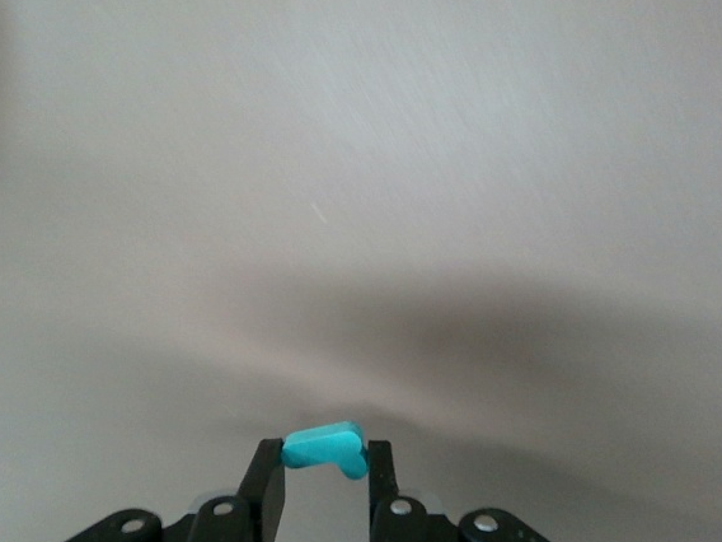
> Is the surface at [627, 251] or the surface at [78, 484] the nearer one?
surface at [627, 251]
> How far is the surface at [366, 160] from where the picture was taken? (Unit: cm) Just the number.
18.2
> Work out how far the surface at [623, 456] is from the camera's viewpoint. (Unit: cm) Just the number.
18.0
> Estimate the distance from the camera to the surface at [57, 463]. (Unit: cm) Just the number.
22.5
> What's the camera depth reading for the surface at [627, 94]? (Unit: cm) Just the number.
16.4
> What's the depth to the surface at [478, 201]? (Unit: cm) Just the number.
17.7
